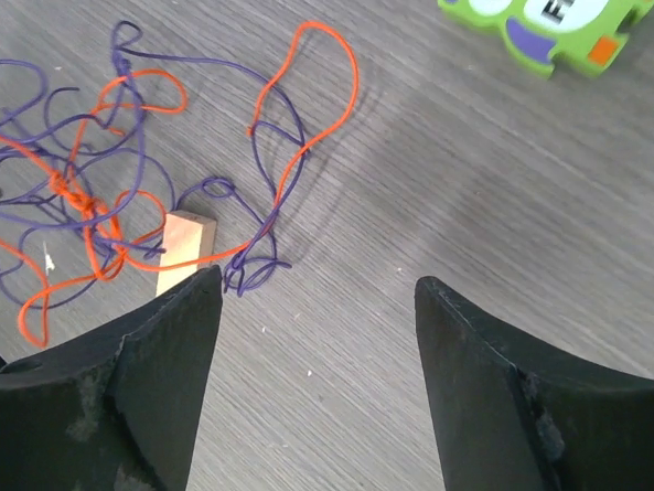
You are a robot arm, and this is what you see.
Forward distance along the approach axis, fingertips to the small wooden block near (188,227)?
83 mm
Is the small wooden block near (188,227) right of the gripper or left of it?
Left
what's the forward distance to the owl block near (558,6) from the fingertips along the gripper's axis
92 mm
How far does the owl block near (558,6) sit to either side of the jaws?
Right: 88 mm
